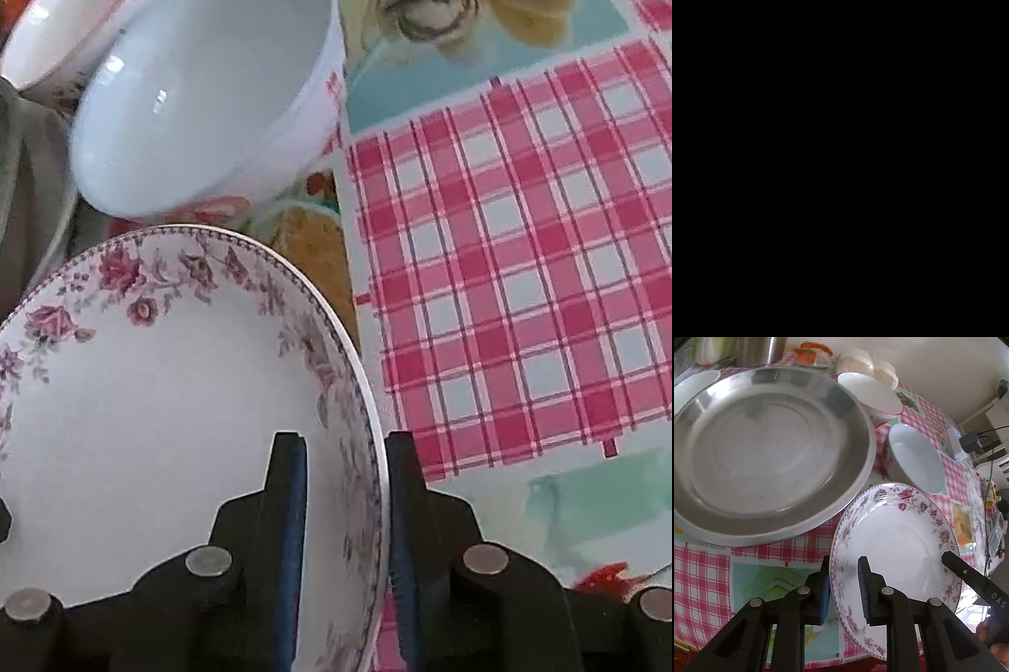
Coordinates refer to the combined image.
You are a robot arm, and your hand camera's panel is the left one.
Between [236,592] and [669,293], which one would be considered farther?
[669,293]

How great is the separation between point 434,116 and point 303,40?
5.4 centimetres

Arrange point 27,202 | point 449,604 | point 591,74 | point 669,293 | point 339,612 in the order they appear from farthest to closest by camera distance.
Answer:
point 27,202 → point 591,74 → point 669,293 → point 339,612 → point 449,604

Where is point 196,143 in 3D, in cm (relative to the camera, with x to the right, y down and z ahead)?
(-5.3, -7.3, 20.9)

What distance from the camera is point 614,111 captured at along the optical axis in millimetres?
163

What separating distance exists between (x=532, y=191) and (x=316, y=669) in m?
0.147

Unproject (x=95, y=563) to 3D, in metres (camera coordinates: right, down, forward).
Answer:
(-0.076, 0.073, 0.164)

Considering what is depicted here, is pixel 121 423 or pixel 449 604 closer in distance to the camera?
pixel 449 604

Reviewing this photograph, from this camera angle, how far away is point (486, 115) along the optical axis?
0.605 ft

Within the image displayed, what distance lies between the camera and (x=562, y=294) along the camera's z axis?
0.159 meters

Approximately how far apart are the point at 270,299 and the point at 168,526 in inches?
2.91

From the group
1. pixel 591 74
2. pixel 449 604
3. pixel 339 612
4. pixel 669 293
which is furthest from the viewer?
pixel 591 74

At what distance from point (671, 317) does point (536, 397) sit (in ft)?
0.148

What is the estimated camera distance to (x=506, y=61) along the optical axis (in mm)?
186

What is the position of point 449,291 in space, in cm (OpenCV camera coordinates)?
(3.5, -1.4, 17.7)

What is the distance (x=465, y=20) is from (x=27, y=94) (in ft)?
0.651

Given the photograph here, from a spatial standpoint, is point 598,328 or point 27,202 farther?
point 27,202

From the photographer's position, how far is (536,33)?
0.182 meters

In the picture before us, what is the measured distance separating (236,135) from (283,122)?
57 millimetres

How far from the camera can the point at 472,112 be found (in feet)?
0.613

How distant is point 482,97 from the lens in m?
0.187

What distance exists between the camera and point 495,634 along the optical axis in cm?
6.8

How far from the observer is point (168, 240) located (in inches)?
6.60
